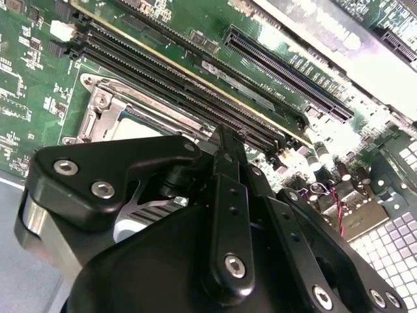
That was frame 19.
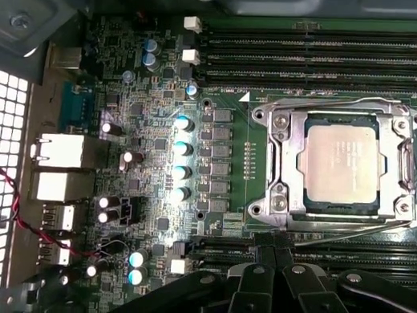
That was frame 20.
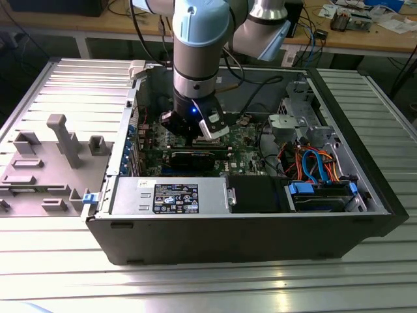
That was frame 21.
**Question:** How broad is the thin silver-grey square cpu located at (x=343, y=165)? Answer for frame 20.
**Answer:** 0.043 metres

